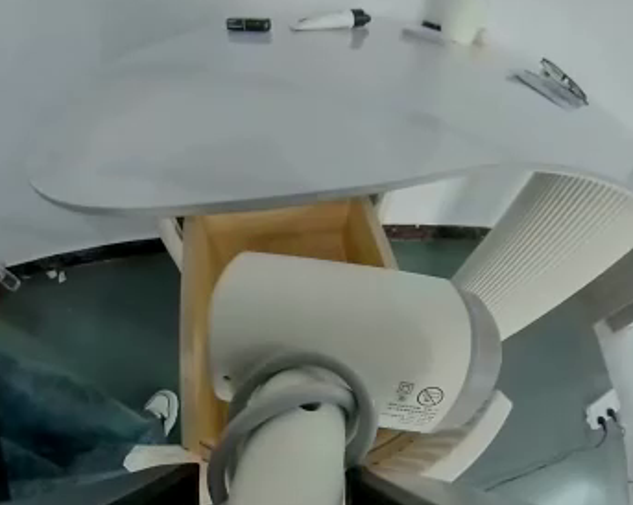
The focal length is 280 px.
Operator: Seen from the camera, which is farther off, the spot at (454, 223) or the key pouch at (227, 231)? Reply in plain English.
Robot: I can't answer that: there isn't a key pouch in the photo.
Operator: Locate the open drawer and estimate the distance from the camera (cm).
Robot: (194, 258), 28.2 cm
